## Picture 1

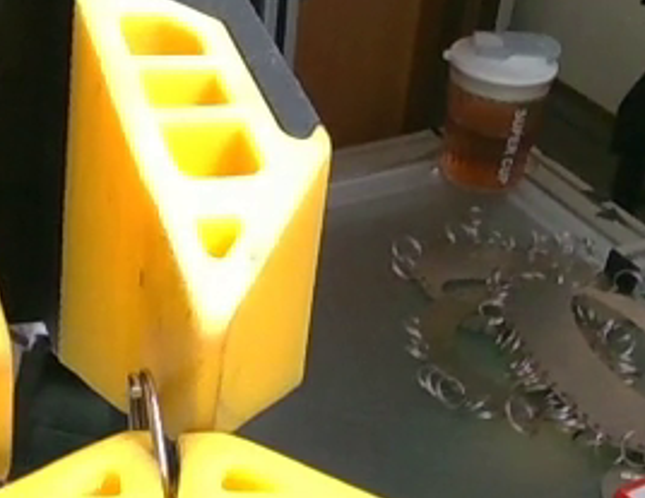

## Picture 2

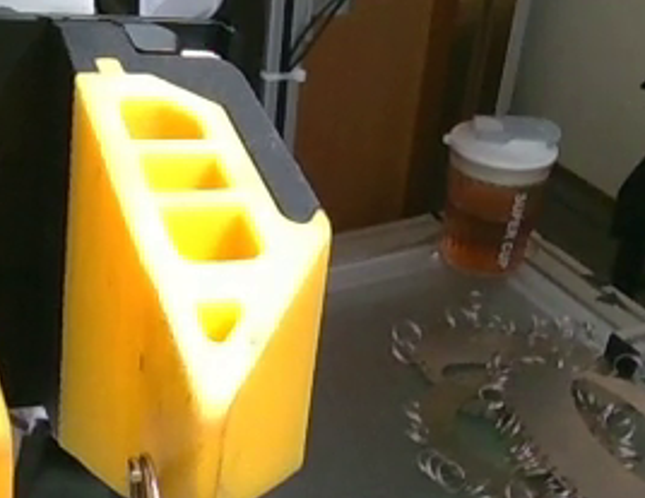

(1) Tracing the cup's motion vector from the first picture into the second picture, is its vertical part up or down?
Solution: Down.
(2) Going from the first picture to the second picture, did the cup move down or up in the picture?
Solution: Down.
